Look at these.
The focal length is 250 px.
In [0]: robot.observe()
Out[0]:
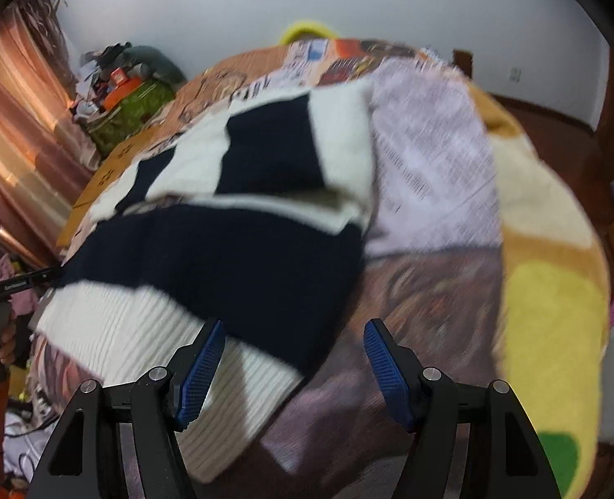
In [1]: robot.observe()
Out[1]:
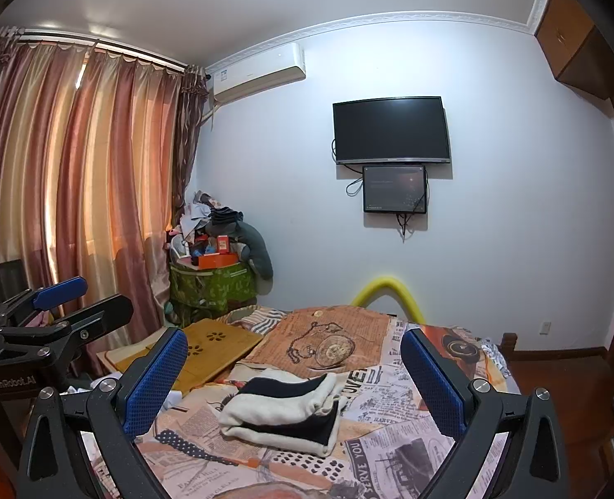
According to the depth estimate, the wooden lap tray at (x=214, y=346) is 864 mm from the camera.
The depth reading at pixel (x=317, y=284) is 1820 mm.
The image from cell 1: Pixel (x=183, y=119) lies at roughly 1867 mm from the camera.
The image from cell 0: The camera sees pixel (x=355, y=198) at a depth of 171 mm.
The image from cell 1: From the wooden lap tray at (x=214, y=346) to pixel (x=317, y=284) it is 1051 mm.
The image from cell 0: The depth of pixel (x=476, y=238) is 155 mm.
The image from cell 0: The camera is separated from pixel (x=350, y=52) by 488 mm.
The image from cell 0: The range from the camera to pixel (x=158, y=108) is 1285 mm.
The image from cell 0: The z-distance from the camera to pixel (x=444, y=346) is 121 mm.
